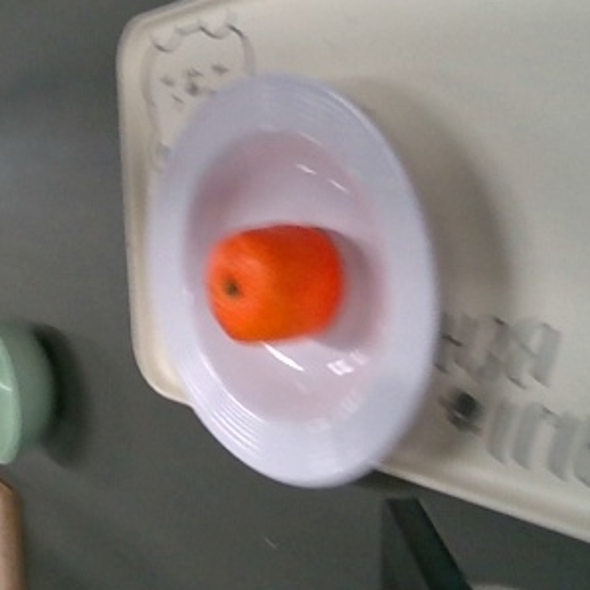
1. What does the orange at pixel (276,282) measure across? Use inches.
2.9 inches
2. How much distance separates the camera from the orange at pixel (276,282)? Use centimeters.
38.9 centimeters
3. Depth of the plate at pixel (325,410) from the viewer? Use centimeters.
41.3 centimeters
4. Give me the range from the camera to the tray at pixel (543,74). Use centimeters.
31.9 centimeters
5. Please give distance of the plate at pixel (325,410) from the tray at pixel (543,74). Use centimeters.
20.0 centimeters
